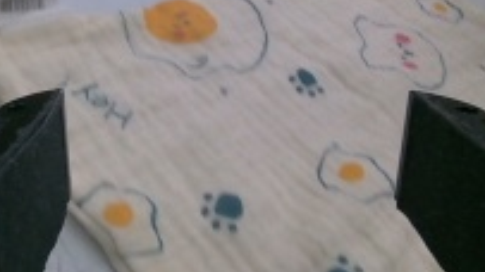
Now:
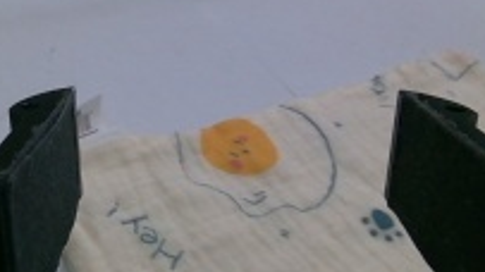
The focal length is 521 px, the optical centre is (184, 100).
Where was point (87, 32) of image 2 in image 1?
out of view
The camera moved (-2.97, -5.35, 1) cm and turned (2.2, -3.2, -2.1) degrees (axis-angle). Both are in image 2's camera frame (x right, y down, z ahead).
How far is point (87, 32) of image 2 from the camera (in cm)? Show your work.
In image 1: out of view, so can't triangulate
Estimated depth ≈ 28.6 cm
